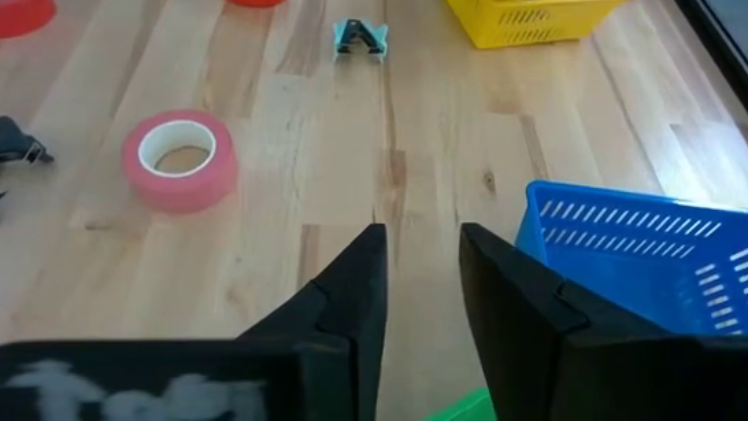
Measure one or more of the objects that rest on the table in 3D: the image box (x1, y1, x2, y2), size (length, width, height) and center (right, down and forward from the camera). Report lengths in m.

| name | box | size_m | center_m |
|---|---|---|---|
| pink tape roll | [122, 110, 237, 213] | [0.059, 0.059, 0.025] | [-0.115, -0.028, 0.272] |

